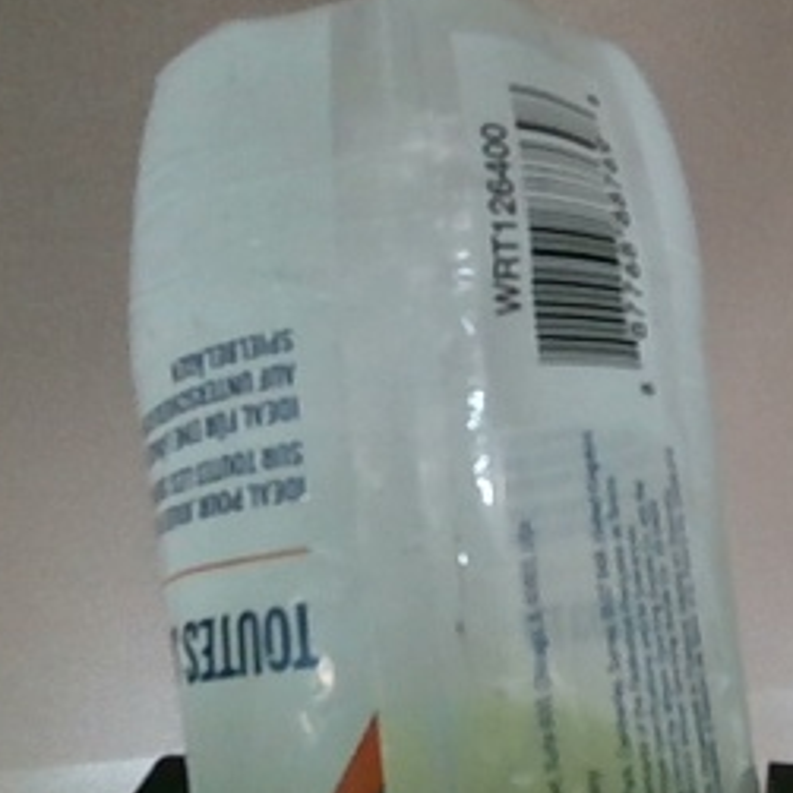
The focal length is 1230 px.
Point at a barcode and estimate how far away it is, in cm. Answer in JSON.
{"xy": [582, 254], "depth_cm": 13.5}
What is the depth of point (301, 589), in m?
0.12
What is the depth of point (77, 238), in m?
0.24
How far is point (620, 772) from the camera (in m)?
0.13
